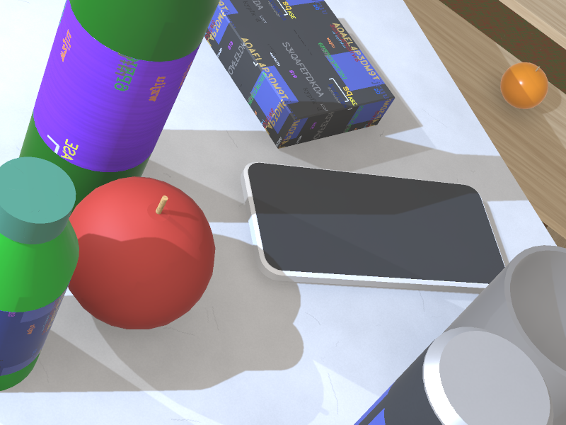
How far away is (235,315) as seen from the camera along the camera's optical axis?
522 mm

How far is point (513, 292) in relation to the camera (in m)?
0.540

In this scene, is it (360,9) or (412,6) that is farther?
(412,6)

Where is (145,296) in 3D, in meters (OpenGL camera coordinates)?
(-0.059, -0.036, -0.452)

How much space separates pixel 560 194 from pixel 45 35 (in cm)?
124.0

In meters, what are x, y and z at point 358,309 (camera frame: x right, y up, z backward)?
(0.039, -0.051, -0.554)

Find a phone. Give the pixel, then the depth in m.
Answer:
(368, 229), 0.579 m

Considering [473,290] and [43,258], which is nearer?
[43,258]

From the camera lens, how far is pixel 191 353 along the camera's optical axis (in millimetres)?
499

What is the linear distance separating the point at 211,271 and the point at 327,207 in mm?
119

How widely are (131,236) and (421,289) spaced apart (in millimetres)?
192

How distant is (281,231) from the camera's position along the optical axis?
1.821 feet

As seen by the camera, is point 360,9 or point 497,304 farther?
point 360,9

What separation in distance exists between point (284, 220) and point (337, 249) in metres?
0.032

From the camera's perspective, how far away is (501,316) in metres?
0.481

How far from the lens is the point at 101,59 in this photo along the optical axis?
439mm

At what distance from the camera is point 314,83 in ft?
1.990

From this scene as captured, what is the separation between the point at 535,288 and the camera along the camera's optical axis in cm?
53.7
